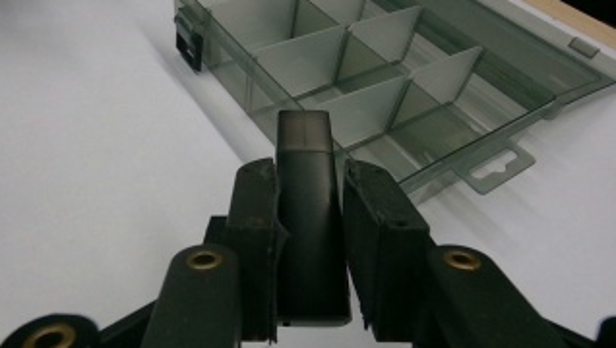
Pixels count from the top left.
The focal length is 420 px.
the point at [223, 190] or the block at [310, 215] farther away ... point at [223, 190]
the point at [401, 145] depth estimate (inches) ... 9
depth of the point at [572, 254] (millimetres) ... 214
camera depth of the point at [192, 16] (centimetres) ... 24
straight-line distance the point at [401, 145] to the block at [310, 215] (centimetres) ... 16
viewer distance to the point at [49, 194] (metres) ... 0.18
